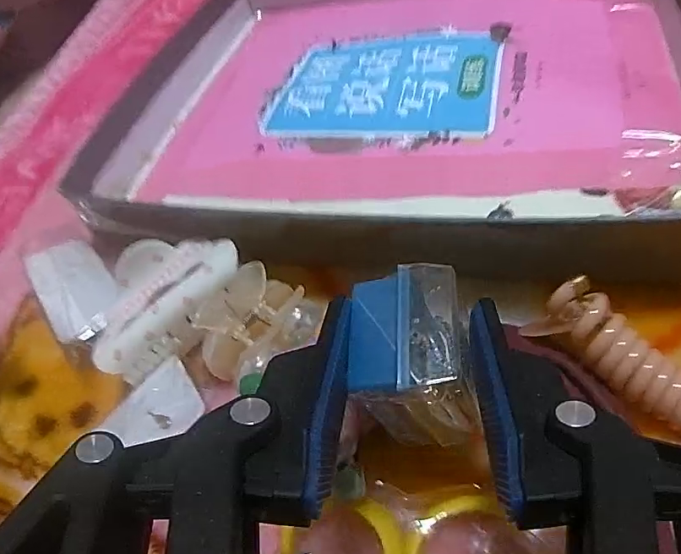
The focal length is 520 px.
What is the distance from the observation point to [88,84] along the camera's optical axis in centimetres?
41.1

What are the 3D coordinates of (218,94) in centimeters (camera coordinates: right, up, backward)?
(-8.0, 11.3, -31.0)

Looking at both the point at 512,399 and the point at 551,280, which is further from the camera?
the point at 551,280

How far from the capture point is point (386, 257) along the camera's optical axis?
0.187 meters

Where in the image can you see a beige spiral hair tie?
[628,358]

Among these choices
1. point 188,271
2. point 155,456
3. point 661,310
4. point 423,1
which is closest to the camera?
point 155,456

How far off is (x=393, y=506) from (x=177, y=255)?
12.8 cm

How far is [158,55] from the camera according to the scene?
29.3 cm

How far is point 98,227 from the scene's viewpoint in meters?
0.252

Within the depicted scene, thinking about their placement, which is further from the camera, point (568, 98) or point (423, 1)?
point (423, 1)

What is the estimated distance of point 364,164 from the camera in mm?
235

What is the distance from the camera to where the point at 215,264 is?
0.631 feet

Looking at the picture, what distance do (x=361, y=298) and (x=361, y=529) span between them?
0.076m

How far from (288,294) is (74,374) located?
0.395 ft

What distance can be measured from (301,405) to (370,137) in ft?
0.598

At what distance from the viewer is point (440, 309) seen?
4.27 inches

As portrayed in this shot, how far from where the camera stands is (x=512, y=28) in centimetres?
26.2

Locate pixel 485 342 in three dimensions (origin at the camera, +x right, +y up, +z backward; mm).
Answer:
(27, -13, -96)
